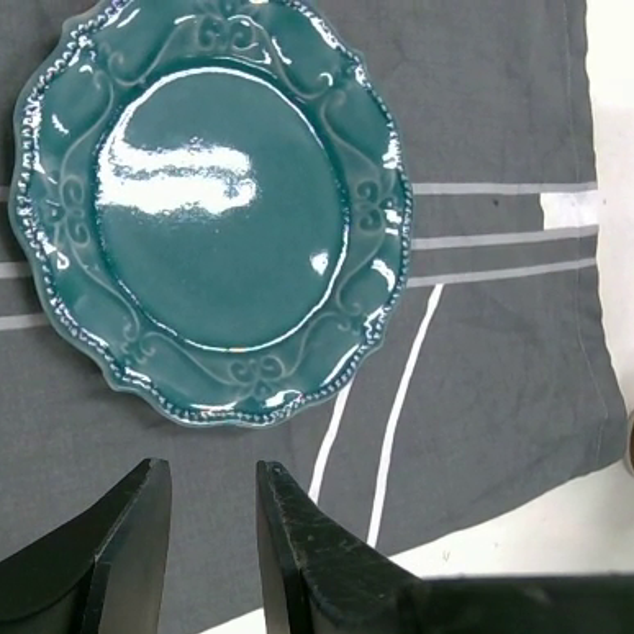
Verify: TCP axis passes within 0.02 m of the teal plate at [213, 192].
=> No
